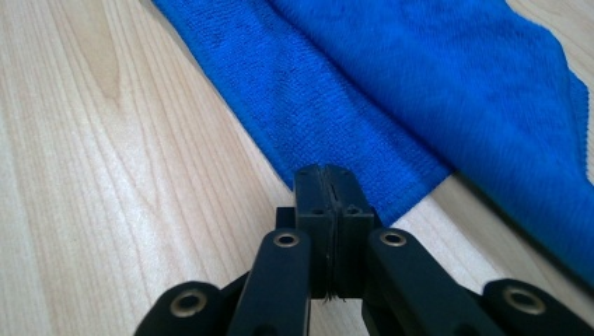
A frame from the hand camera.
### Pixel (177, 281) vs the blue cloth @ (393, 77): is the first one farther from the camera? (Y/N)
N.

### Looking at this photo, is pixel (490, 41) or pixel (250, 228) farther from where the picture was taken?
pixel (490, 41)

### distance from camera to the bench @ (105, 173) (centimeters)?
11.2

### Guess how far pixel (314, 130) is from the lens. I need it in centimeters.
11.0

### What depth does the camera see pixel (290, 86) at (centimeters)?
12.0

